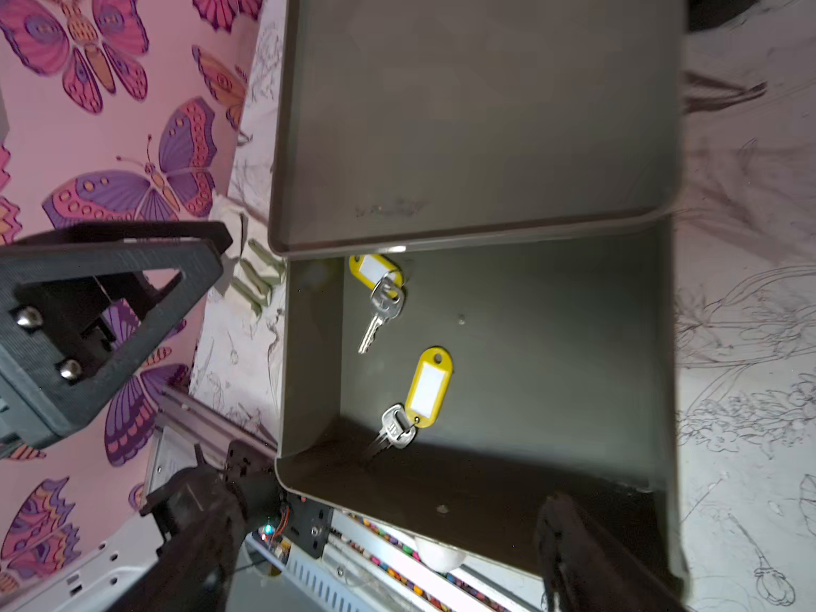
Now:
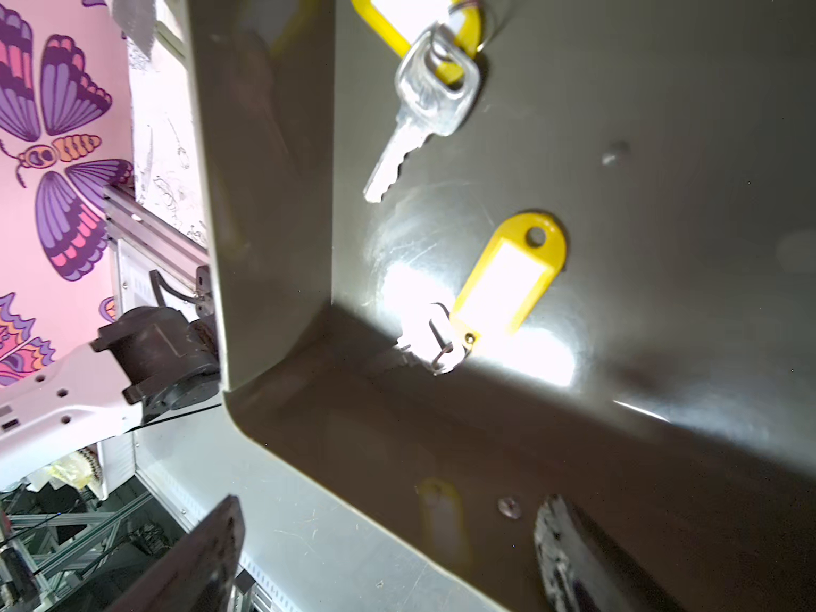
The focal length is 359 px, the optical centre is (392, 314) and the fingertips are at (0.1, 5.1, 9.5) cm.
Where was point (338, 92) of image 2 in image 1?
[345, 308]
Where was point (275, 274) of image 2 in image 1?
[313, 400]
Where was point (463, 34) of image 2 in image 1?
[395, 280]
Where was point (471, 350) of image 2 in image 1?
[418, 427]
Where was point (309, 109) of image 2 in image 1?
[332, 318]
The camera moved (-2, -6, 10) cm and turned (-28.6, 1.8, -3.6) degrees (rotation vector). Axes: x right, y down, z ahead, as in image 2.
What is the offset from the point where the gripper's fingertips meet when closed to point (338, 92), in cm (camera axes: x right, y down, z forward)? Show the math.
In image 1: (345, 308)
Lens distortion: small, but non-square pixels can throw off triangulation
Estimated depth: about 12.6 cm
Right of the camera: about -1.9 cm
Down from the camera: about -7.2 cm
Offset = (right, down, depth) - fingertips = (-1.9, -7.2, 12.6) - (0.1, 5.1, 9.5) = (-2.0, -12.3, 3.1) cm
Is that point where the fingertips would close? no
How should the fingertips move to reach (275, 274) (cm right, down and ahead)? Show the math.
In image 1: (313, 400)
Lens distortion: small, but non-square pixels can throw off triangulation
Estimated depth: about 12.7 cm
Right of the camera = (x - centre x) * depth / focal length = (275 - 392) * 12.7 / 359 = -4.1 cm
Down from the camera = (y - centre y) * depth / focal length = (274 - 314) * 12.7 / 359 = -1.4 cm
Offset = (right, down, depth) - fingertips = (-4.1, -1.4, 12.7) - (0.1, 5.1, 9.5) = (-4.2, -6.5, 3.2) cm
Is that point where the fingertips would close? no
